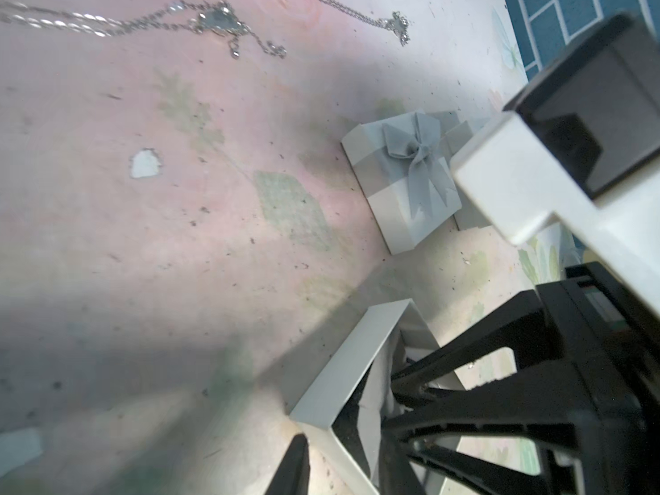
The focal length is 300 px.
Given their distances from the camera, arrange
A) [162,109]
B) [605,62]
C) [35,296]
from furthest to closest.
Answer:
[162,109], [35,296], [605,62]

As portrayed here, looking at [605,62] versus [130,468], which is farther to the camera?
[130,468]

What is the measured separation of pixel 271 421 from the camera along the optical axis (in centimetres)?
12.3

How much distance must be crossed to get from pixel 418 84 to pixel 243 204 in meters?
0.20

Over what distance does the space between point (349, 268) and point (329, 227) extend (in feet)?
0.08

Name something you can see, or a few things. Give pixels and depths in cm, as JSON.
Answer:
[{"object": "table", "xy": [64, 187], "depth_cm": 10.3}]

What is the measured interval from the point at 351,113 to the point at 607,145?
5.81 inches

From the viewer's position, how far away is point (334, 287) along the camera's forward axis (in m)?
0.16

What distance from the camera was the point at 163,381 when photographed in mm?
105

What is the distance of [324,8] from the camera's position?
0.661 ft

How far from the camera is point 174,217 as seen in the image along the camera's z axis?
120 millimetres

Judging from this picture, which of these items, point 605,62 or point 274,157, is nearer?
point 605,62

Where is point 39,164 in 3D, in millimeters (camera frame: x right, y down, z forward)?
(-92, -24, 101)

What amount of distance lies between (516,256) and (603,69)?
27.1 cm

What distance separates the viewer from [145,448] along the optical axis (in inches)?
3.85

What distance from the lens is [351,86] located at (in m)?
0.20

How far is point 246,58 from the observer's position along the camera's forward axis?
157 mm

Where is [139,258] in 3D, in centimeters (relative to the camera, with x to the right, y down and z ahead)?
(-6.8, 0.4, 11.0)
